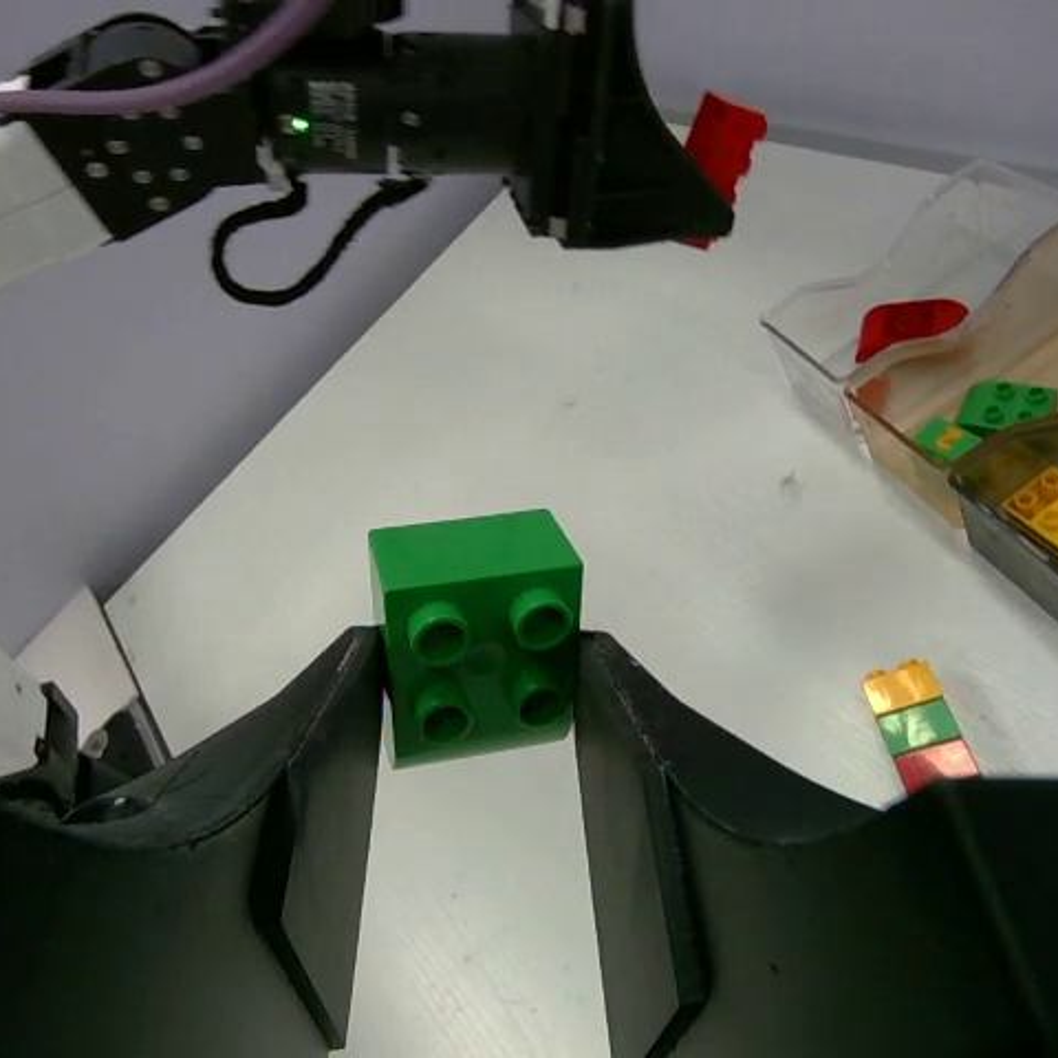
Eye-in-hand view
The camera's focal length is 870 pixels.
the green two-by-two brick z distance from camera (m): 0.13
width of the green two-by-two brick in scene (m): 0.03
